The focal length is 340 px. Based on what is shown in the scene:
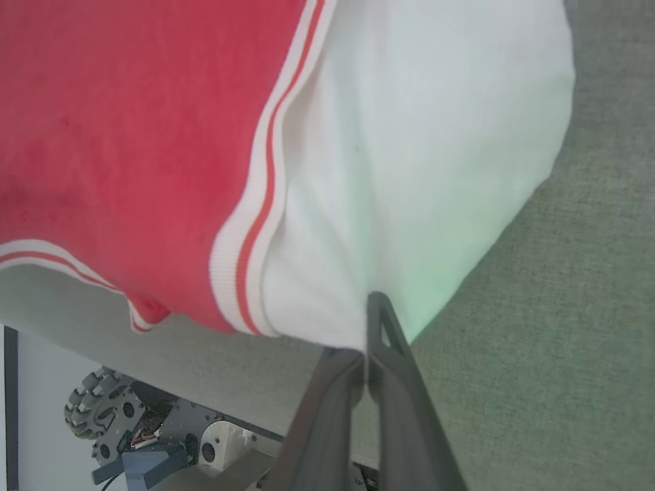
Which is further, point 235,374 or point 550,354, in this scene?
point 235,374

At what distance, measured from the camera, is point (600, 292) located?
0.10m

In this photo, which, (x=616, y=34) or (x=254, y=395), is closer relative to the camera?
(x=616, y=34)

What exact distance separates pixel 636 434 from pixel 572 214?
0.08m

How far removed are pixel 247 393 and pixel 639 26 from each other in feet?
0.74

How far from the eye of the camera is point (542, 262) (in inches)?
4.39

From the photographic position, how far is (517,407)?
0.398 ft

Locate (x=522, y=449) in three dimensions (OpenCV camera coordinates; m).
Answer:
(0.075, 0.079, 0.122)

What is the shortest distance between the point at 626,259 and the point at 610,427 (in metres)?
0.06

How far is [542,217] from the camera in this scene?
11.0 cm

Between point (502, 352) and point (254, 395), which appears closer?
point (502, 352)

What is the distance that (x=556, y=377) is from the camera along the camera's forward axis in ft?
0.37

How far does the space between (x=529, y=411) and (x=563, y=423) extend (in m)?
0.01

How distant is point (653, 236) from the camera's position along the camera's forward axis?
9.6 cm

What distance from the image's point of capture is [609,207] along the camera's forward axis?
0.10 metres

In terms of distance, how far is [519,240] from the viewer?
0.364 ft

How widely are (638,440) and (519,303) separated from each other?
0.06 meters

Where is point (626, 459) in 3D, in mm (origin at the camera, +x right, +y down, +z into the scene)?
(106, 77, 106)

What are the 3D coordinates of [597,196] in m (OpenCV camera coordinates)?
(0.089, -0.016, 0.102)

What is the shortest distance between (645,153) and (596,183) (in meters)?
0.02

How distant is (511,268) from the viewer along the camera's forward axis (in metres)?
0.12
